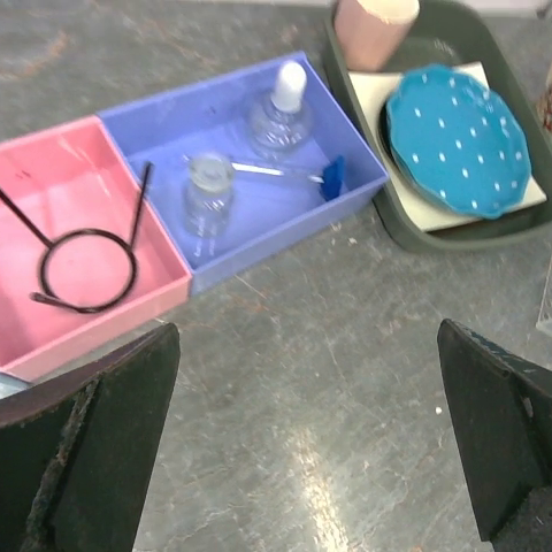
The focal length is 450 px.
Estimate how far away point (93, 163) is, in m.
0.43
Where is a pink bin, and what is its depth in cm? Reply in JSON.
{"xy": [62, 173], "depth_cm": 41.7}
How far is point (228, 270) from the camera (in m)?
0.42
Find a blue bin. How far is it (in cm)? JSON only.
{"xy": [190, 120], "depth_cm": 46.5}
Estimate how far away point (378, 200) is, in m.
0.51
